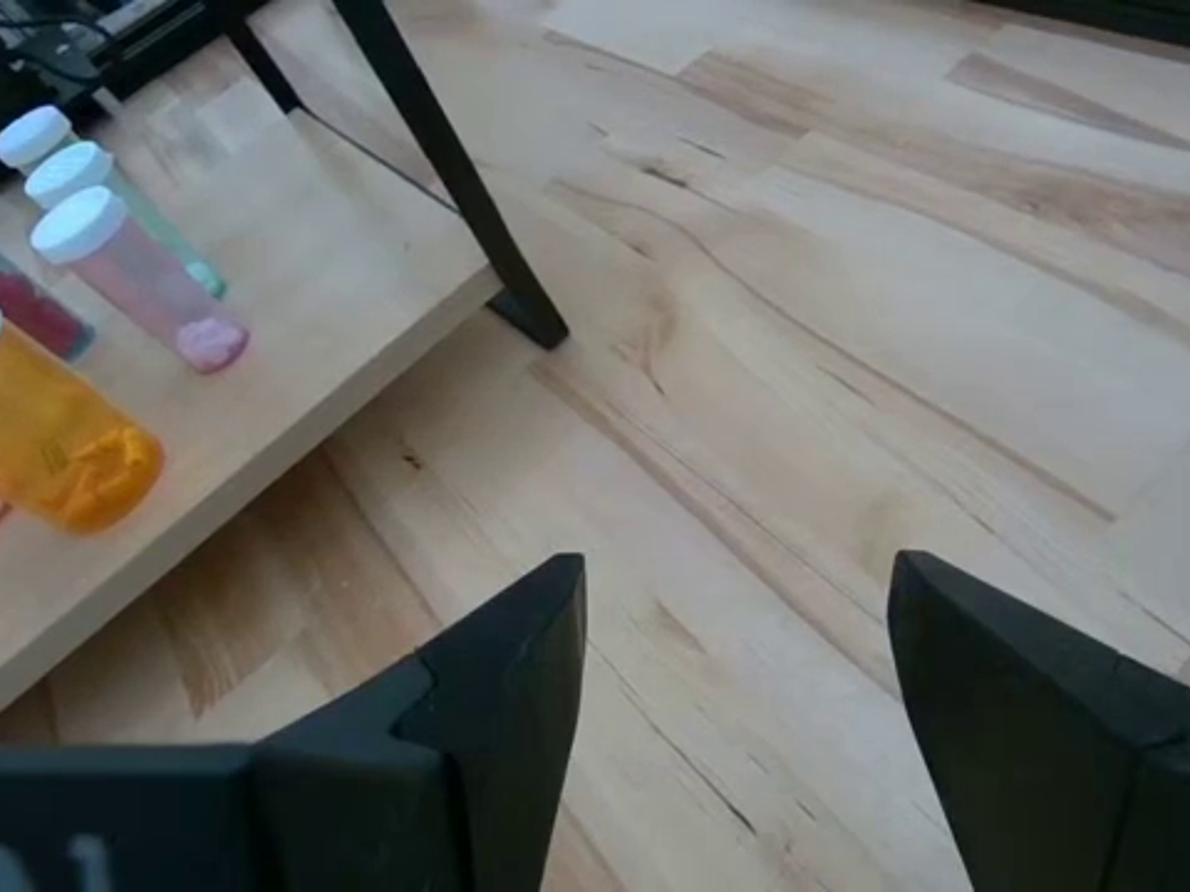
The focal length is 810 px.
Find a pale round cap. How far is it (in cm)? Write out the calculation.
Location: (75, 226)
Endpoints: (42, 257), (113, 195)
Apparent span = √((113 − 42)² + (257 − 195)²) = 94 px
Real span ≈ 2.7 cm
Distance from the camera = focal length × real span / apparent span = 810 × 2.7 / 94 = 23.3 cm
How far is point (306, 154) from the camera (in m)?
0.354
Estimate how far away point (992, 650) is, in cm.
7.7
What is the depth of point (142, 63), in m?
0.615
